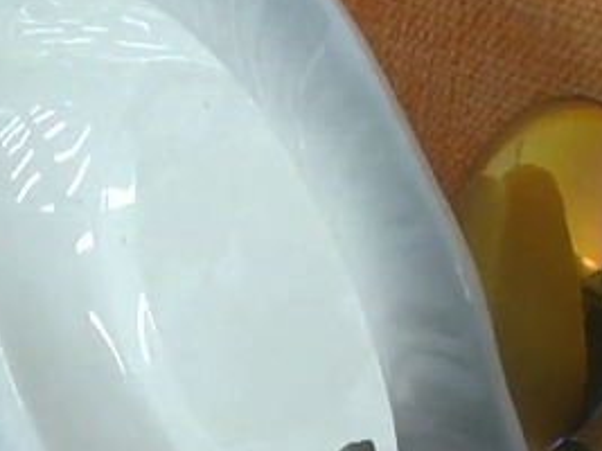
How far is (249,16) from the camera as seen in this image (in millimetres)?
131

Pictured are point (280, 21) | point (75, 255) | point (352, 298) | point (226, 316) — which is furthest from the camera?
point (75, 255)

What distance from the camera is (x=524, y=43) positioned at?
0.441 feet

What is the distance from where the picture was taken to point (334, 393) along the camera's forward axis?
17.8 cm

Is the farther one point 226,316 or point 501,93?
point 226,316

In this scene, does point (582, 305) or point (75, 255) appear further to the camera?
point (75, 255)

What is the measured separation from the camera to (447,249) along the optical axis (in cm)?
11.2

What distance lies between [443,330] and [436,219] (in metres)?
0.01

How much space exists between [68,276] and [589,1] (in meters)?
0.15

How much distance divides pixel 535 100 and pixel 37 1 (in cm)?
10.1

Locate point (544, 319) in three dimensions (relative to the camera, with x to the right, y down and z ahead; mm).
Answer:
(38, 14, 134)

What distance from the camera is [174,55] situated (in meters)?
0.18

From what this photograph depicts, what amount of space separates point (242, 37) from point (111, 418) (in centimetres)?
13.5

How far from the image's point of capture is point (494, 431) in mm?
112

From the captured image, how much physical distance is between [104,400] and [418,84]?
130 millimetres

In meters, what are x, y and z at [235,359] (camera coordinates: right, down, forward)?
(-0.014, 0.030, 0.203)

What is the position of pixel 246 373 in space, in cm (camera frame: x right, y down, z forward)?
(-1.2, 3.3, 20.1)

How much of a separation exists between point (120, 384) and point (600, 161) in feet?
0.50

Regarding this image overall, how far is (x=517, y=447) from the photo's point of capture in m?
0.11

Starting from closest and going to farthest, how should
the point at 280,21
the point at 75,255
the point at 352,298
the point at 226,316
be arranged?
the point at 280,21 < the point at 352,298 < the point at 226,316 < the point at 75,255

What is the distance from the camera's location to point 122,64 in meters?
0.19

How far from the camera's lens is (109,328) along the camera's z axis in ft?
0.77

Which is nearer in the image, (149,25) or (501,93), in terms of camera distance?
(501,93)
